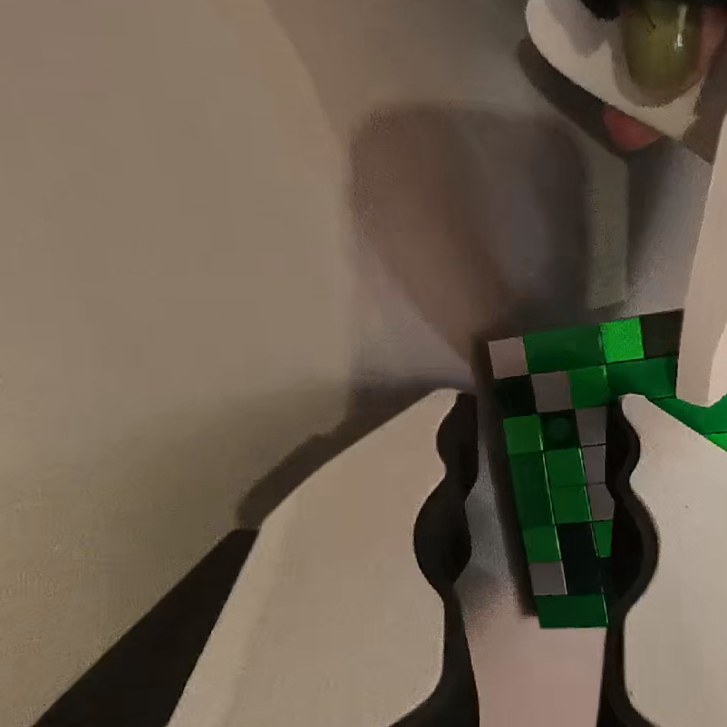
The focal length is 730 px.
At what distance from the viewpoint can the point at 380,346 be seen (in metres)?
0.150

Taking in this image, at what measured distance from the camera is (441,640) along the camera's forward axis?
75 millimetres

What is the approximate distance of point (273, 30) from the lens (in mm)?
148

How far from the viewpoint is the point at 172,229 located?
5.62 inches

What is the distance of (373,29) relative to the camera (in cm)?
15.1

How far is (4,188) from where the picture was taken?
13.8cm

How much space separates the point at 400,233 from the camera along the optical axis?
0.497ft
